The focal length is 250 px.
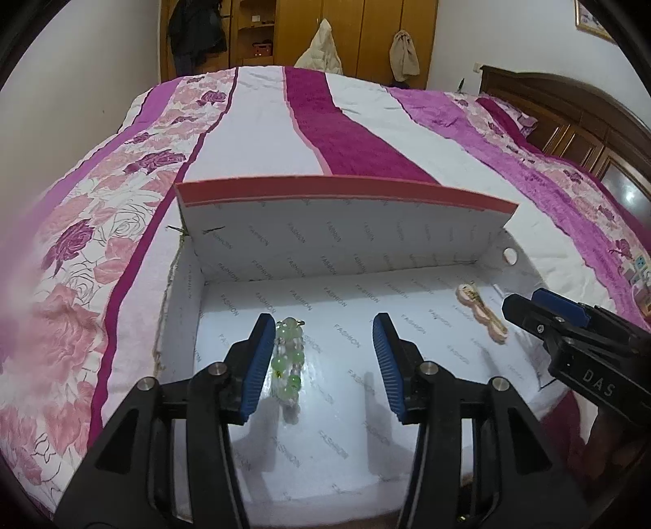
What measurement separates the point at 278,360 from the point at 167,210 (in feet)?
0.702

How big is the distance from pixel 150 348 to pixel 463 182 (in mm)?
489

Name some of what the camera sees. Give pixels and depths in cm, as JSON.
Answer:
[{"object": "white cardboard box", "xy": [407, 228], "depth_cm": 18.2}]

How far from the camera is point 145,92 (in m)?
0.696

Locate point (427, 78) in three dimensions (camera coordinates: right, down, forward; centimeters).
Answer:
(113.1, -192.4, 196.3)

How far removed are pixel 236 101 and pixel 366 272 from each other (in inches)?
31.14

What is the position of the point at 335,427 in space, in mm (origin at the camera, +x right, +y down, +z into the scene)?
(8, 95, 118)

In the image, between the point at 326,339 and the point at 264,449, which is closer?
the point at 264,449

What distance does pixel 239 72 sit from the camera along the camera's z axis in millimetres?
795

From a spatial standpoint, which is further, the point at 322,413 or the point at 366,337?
the point at 366,337

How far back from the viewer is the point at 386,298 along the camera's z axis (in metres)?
0.192

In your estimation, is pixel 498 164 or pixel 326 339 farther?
pixel 498 164

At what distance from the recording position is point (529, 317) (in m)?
0.113

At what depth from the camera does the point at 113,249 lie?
182 mm

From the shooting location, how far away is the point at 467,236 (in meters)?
0.199

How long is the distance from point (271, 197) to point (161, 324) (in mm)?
93

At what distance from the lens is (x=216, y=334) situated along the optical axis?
153mm

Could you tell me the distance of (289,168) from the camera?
1.097 feet
